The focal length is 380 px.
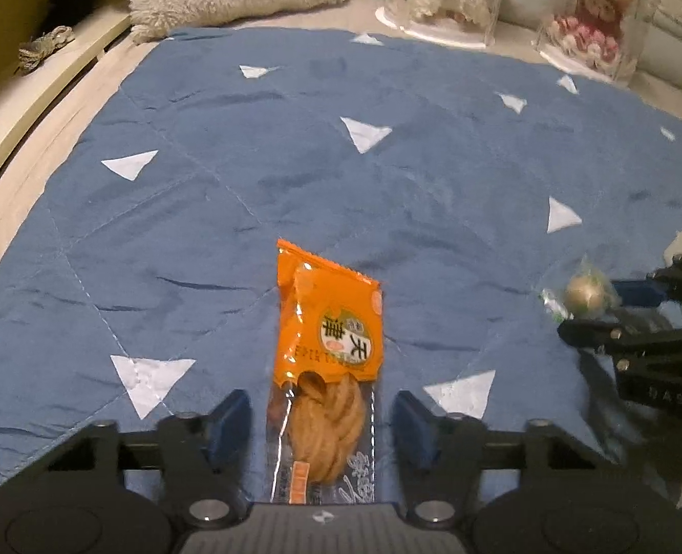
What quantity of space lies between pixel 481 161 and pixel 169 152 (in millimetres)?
237

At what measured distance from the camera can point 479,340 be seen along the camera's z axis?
7.79 inches

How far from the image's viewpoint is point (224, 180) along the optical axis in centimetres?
23.5

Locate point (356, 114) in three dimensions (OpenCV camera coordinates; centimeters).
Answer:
(1.3, -13.4, 29.6)

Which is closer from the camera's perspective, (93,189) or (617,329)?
(617,329)

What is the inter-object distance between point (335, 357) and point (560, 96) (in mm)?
424

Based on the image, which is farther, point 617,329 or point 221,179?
point 221,179

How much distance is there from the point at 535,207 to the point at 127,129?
1.065 feet

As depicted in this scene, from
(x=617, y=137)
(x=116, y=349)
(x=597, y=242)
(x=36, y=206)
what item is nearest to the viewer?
(x=116, y=349)

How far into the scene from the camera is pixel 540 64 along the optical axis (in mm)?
409

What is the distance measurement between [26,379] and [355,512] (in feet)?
0.606

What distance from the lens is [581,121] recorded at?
33.9 centimetres

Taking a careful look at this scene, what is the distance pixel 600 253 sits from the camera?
0.247m

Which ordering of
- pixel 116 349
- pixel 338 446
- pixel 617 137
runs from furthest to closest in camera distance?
pixel 617 137 → pixel 116 349 → pixel 338 446

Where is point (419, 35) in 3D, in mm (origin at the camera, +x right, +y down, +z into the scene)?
(118, -360, 478)

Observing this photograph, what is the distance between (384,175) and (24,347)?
9.89 inches

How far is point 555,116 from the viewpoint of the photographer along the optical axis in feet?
1.106

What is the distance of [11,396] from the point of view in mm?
135

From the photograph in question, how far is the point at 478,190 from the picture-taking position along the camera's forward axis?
0.265m

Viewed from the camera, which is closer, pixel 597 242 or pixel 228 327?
pixel 228 327

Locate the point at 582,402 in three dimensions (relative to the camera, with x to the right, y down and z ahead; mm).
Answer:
(142, 69, 182)

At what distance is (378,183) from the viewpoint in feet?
0.834

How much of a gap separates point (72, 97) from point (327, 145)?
0.306m
